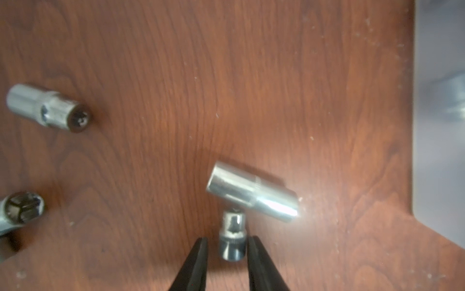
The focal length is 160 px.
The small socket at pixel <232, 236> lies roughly 0.5cm from the fingertips.
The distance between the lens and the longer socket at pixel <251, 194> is 8.7cm.
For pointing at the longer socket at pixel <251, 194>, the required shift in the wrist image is up.
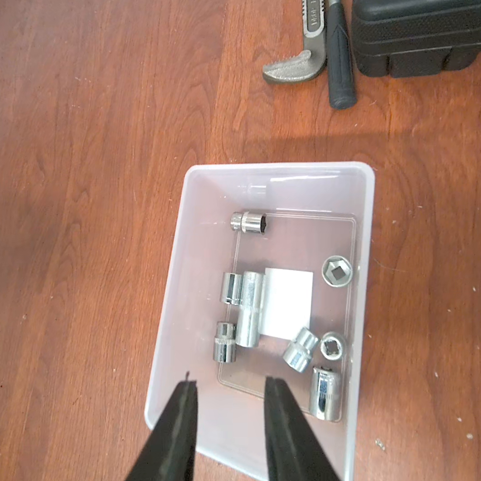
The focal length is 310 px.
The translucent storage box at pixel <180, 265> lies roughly 10.3cm from the fingertips.
